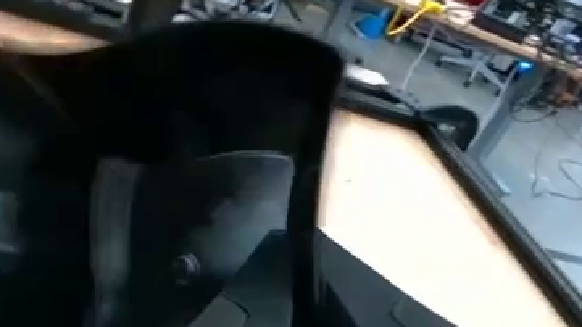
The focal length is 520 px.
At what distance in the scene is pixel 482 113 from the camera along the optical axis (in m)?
3.800

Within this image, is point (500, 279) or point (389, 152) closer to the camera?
point (500, 279)

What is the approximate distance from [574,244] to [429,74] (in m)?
1.906

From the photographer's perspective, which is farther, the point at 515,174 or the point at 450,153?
the point at 515,174

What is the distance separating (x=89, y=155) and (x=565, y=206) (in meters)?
3.500

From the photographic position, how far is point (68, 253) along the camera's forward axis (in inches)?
5.81

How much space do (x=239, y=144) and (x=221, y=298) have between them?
7.0 cm

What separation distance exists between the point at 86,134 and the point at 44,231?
32 millimetres

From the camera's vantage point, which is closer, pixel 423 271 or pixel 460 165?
pixel 423 271

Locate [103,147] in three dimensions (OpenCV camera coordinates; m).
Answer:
(-0.056, -0.005, 0.152)

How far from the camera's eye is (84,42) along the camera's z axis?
524mm

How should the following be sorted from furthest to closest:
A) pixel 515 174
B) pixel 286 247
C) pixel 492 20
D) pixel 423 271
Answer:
pixel 515 174 → pixel 492 20 → pixel 423 271 → pixel 286 247

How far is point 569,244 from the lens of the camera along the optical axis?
283.4 cm

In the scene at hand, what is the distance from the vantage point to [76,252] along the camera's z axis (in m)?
0.147

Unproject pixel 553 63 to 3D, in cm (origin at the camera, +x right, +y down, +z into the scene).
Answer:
(122.0, -46.8, 256.9)

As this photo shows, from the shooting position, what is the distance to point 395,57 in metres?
4.110

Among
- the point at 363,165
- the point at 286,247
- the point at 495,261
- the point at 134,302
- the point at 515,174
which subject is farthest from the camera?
the point at 515,174

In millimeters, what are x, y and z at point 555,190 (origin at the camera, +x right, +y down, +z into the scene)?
(1613, 168, 3383)

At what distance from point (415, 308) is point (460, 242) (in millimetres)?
459

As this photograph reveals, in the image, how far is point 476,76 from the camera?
4.838 metres

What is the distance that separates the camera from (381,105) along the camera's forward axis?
2.247ft

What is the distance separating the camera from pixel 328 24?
8.776 ft
